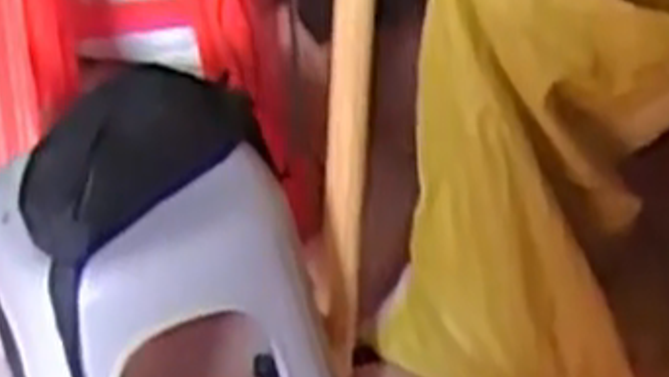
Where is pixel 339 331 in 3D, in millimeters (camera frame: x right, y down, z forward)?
(5, 150, 1583)

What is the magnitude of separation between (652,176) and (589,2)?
0.371 m

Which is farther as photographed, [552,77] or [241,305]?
[241,305]

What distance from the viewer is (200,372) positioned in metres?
1.370

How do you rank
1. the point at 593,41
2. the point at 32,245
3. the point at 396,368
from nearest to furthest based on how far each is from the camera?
the point at 593,41 → the point at 32,245 → the point at 396,368

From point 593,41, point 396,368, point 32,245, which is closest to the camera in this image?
point 593,41

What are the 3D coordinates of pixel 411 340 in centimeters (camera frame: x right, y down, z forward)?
(8.0, 15.8, 155.4)

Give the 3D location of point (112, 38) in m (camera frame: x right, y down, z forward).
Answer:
(-0.296, -0.201, 1.979)

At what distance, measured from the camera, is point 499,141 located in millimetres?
1273

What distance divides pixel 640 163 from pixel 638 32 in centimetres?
37.0

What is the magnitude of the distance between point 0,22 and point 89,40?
34.3 centimetres

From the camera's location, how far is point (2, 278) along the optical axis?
1338 mm

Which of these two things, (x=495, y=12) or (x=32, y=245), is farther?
(x=32, y=245)

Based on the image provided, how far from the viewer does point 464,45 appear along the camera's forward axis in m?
1.232

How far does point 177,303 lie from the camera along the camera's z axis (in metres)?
1.316

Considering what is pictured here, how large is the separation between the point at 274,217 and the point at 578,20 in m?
0.403

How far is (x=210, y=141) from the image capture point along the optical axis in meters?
1.393

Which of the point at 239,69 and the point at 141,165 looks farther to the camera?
the point at 239,69

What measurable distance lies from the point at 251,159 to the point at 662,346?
0.504 m

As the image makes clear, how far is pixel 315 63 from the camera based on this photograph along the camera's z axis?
5.357ft

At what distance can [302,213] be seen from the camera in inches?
60.77

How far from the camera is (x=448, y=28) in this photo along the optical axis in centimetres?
121.7

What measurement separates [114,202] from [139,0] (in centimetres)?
60.2
